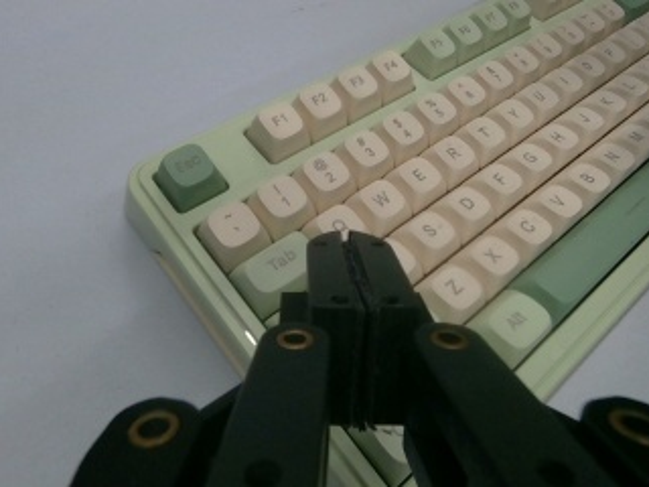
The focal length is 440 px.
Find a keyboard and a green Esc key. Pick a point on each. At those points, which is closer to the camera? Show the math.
Keyboard: pixel (512, 147), depth: about 17.5 cm
Green Esc key: pixel (189, 177), depth: about 14.3 cm
Comparison: 14.3 < 17.5
Answer: green Esc key
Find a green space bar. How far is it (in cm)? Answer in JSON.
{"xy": [568, 270], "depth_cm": 14.1}
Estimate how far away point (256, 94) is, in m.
0.23
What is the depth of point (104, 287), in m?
0.16
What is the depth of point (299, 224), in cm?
14.5
